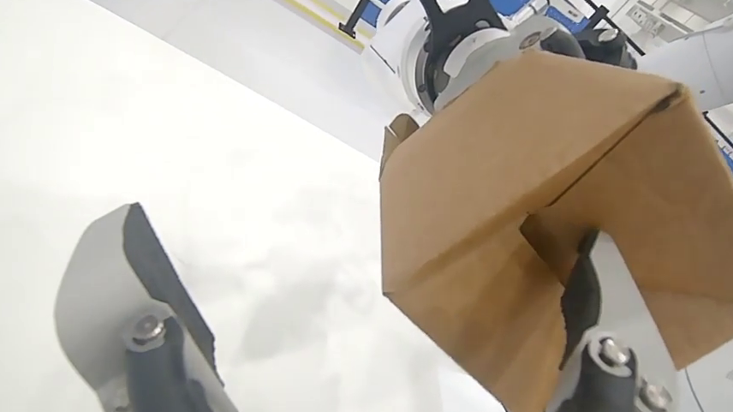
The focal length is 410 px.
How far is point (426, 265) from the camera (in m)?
0.102
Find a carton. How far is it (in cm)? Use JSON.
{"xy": [511, 169], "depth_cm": 10.6}
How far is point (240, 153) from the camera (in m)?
0.514
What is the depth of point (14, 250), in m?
0.288
